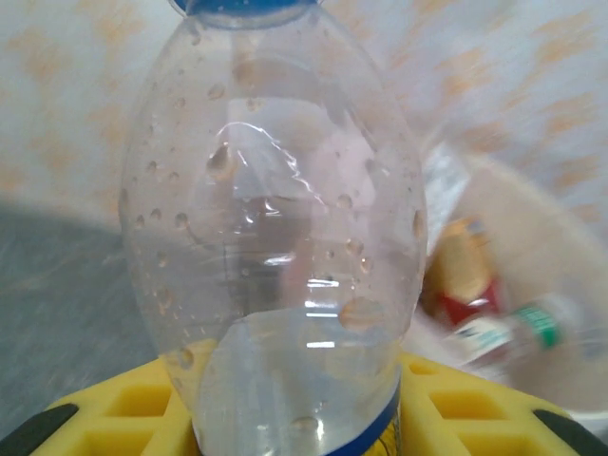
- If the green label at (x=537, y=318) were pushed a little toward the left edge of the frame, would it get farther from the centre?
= no
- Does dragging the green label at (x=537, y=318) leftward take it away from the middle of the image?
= no
